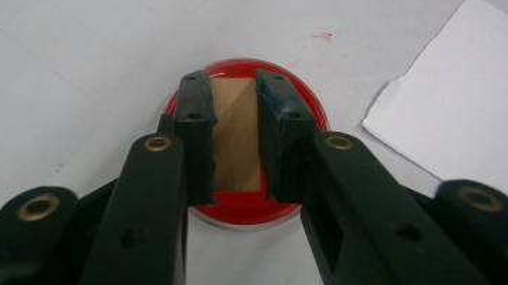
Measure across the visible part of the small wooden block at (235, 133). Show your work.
Real size ~ 3.6 cm
Edges: (233, 80), (238, 191)
Size in pixels = sqrt((238 - 233)**2 + (191 - 80)**2) = 111 px
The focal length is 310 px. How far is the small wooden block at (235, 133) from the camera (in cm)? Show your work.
Distance from the camera = focal length * real size / size in pixels = 310 * 3.6 / 111 = 10.1 cm
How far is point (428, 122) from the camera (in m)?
0.157
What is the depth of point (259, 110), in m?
0.098
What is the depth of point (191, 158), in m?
0.081
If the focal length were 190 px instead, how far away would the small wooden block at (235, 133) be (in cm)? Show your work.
Distance from the camera = focal length * real size / size in pixels = 190 * 3.6 / 111 = 6.2 cm
